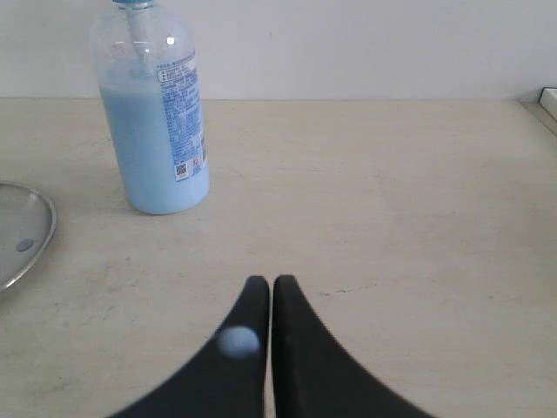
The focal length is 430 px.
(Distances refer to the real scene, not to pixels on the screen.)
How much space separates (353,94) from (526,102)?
0.838 ft

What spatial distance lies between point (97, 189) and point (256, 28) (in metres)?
0.303

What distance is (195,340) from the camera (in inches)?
12.09

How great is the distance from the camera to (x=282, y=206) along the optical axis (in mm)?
435

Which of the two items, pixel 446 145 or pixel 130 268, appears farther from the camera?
pixel 446 145

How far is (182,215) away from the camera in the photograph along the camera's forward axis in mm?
426

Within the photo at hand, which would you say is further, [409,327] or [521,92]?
[521,92]

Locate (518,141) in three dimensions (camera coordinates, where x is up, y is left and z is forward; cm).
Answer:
(6.3, -30.5, 54.8)

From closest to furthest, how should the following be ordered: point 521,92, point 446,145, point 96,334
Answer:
point 96,334
point 446,145
point 521,92

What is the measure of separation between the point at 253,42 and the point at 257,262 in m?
0.357

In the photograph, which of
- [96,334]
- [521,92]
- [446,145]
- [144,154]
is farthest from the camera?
[521,92]

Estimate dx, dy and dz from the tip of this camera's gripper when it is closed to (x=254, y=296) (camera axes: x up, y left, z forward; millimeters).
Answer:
(7, 5, -19)

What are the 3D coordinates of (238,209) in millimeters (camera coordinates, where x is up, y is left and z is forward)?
(-19, 40, 433)

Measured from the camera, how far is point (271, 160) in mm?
511

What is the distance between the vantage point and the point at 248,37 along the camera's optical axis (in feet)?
1.968

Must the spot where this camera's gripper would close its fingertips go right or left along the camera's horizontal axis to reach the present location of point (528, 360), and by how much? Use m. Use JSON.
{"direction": "right", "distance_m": 0.171}

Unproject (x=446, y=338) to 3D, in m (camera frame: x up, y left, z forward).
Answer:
(-0.105, -0.120, 0.308)

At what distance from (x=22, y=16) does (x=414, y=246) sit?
1.977 ft

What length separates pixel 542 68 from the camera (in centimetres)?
62.3

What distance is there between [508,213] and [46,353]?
1.374ft

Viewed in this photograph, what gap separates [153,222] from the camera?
0.418 metres

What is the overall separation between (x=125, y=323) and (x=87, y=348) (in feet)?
0.097

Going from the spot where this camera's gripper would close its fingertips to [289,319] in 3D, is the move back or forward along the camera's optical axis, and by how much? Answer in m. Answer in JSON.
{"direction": "back", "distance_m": 0.029}

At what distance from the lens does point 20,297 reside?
1.131 ft

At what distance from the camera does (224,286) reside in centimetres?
34.9

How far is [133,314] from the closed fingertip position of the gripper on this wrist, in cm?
24.2
